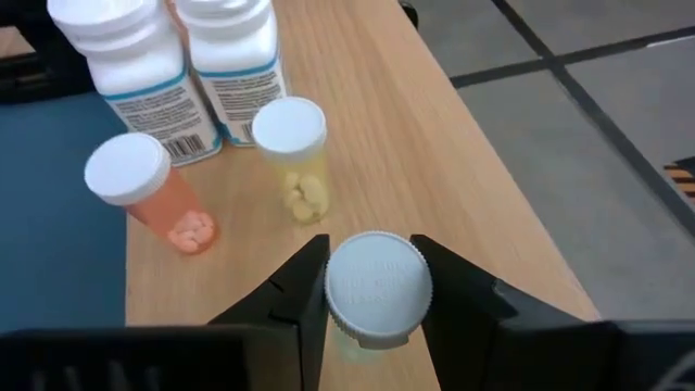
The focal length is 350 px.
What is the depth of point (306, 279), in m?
0.074
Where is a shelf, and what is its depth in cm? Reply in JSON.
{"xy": [413, 141], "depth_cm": 19.5}
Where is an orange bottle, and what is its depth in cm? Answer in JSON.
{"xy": [152, 196], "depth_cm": 12.2}
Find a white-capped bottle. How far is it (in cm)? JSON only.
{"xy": [376, 288], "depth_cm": 8.5}
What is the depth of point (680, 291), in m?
1.062
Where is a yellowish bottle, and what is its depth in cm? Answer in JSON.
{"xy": [293, 152], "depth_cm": 12.3}
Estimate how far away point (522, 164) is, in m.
1.316
